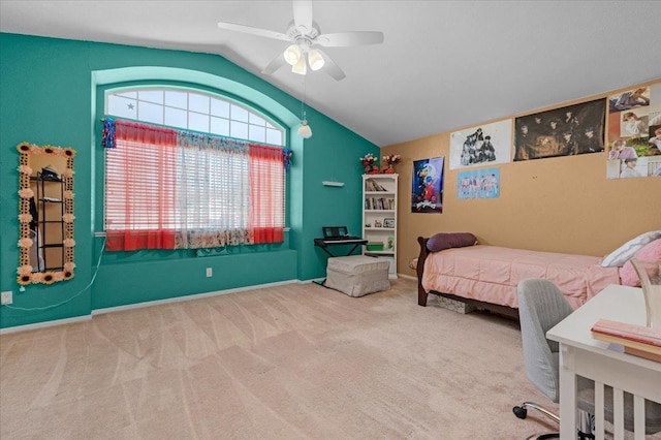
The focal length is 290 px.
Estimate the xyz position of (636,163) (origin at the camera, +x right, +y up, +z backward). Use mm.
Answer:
(3061, 563, -2854)

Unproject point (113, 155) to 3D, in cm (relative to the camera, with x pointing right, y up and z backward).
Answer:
(-258, 77, -339)

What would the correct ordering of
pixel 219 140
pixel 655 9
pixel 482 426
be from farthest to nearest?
pixel 219 140 > pixel 655 9 > pixel 482 426

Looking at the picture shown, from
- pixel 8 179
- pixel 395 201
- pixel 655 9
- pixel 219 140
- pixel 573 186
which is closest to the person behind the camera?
pixel 655 9

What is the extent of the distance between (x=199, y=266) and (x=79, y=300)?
1246 mm

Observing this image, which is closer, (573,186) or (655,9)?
(655,9)

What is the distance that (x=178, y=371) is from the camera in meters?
2.07

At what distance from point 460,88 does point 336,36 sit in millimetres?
1996

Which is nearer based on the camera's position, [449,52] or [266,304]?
[449,52]

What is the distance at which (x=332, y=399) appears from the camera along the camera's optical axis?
177 cm

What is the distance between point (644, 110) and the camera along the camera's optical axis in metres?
2.80

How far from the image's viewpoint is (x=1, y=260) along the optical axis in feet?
8.79

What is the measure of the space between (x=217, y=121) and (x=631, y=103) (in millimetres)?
4886

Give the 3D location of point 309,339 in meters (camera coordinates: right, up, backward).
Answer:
(-0.19, -1.08, -2.60)

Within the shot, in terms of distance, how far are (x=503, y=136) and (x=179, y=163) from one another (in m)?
4.35

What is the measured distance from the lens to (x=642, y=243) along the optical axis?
2.35 metres

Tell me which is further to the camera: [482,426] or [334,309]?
[334,309]

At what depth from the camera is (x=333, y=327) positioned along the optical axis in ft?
9.38

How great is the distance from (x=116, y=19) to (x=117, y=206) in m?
1.96

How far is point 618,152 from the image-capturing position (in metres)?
2.96

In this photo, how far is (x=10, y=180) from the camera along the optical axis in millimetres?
2699

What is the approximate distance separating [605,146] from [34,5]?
558cm

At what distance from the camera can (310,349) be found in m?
2.40
